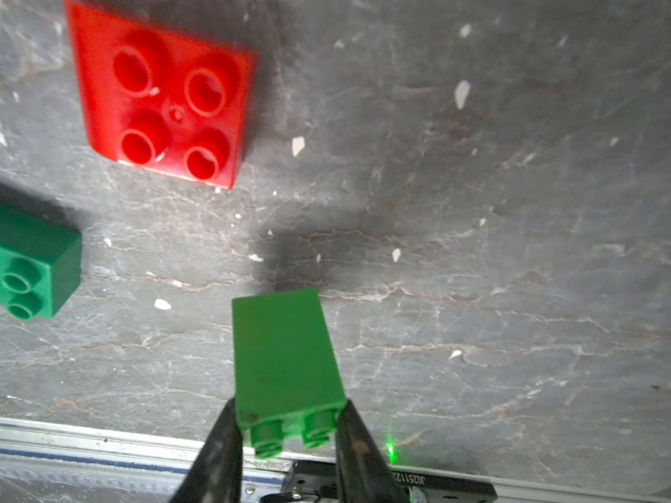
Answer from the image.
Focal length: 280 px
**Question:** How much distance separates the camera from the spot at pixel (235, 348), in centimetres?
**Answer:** The spot at pixel (235, 348) sits 8.6 centimetres from the camera.

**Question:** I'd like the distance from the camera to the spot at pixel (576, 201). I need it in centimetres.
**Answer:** Measured from the camera, the spot at pixel (576, 201) is 11.9 centimetres away.

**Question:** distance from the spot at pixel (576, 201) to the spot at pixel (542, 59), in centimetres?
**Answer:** The spot at pixel (576, 201) and the spot at pixel (542, 59) are 5.4 centimetres apart.

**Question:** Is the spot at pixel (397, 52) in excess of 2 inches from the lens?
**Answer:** yes

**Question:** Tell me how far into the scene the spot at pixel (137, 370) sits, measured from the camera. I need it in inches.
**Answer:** In camera coordinates, the spot at pixel (137, 370) has a depth of 6.1 inches.

